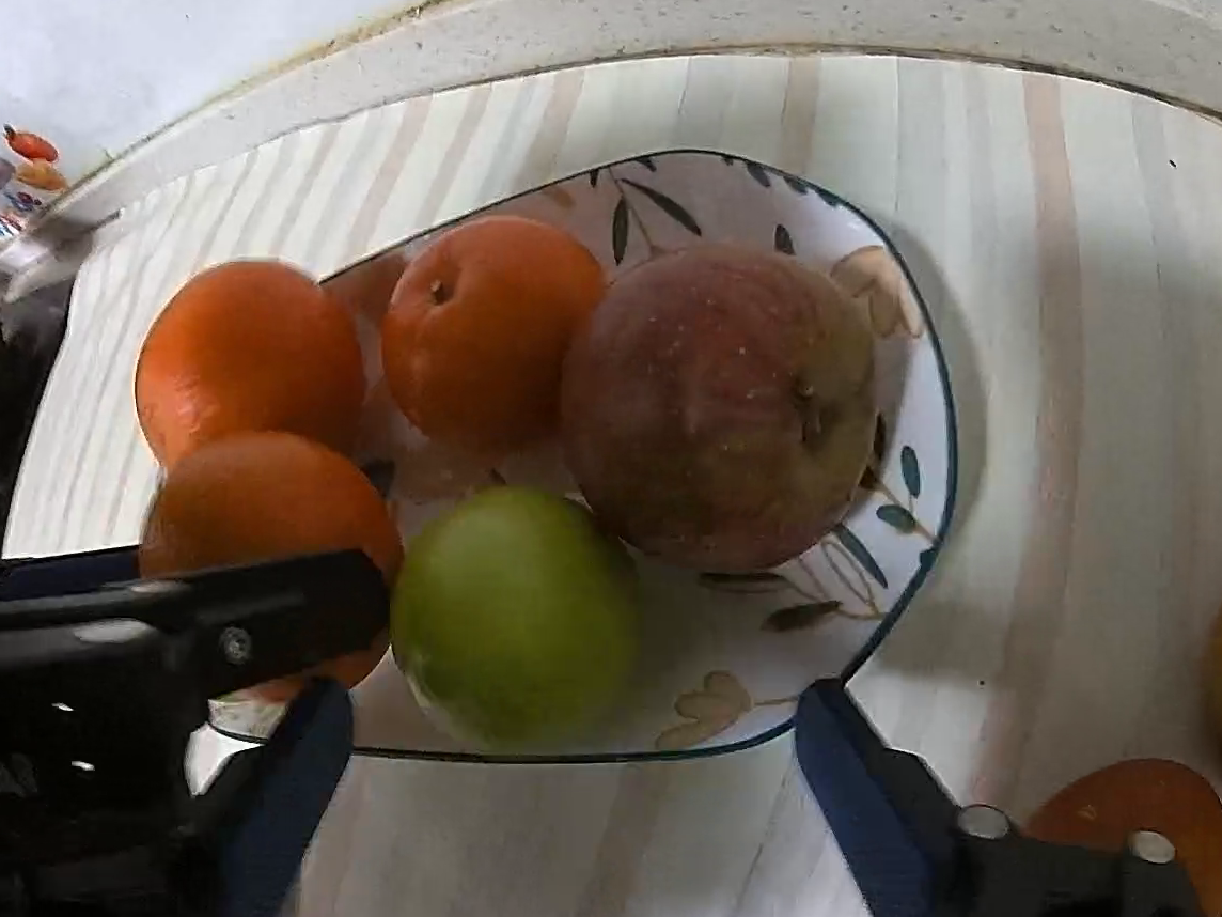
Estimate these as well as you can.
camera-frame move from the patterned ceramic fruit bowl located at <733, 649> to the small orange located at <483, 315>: 56 millimetres left, 74 millimetres up and 0 millimetres forward
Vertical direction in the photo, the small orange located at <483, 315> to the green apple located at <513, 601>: down.
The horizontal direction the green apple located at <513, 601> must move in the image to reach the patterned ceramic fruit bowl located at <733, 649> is right.
